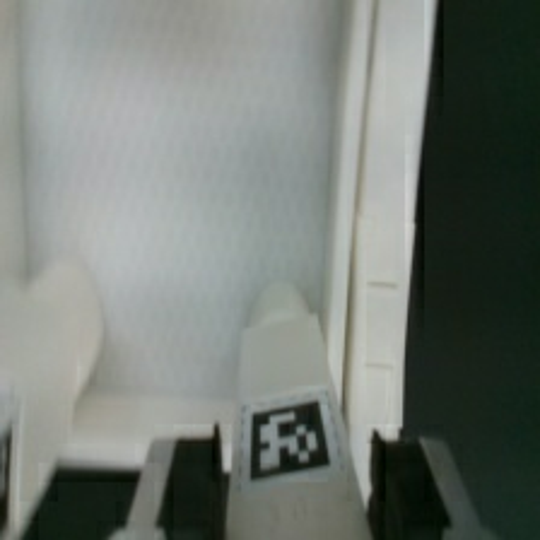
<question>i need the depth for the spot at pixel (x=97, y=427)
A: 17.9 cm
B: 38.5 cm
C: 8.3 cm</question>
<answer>A</answer>
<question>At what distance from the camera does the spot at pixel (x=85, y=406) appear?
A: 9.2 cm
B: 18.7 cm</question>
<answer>B</answer>
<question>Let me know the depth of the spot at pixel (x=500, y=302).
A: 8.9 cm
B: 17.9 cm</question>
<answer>B</answer>
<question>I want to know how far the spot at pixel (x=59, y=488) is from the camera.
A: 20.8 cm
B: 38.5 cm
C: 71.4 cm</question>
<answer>A</answer>
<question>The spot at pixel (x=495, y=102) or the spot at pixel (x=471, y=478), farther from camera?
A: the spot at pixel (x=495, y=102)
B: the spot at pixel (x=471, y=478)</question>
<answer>B</answer>
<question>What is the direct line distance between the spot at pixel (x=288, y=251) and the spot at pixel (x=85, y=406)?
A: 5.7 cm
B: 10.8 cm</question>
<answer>B</answer>
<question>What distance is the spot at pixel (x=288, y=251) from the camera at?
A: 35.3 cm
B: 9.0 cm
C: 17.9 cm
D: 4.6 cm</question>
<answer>C</answer>
